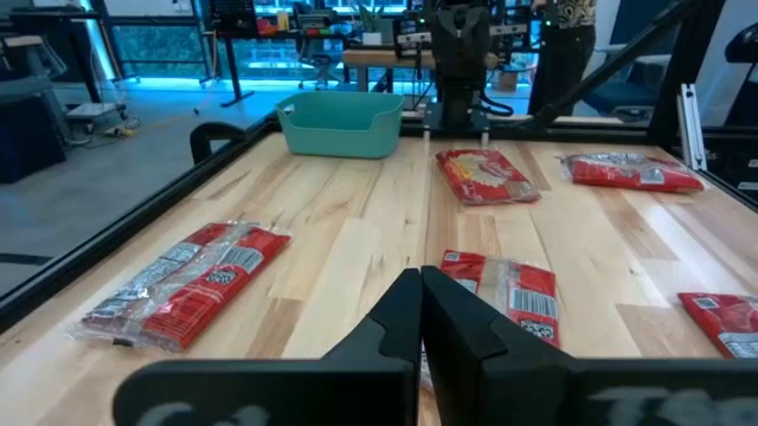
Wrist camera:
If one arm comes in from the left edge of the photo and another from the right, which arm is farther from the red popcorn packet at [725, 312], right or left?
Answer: left
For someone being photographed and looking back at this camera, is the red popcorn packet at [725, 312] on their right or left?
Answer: left
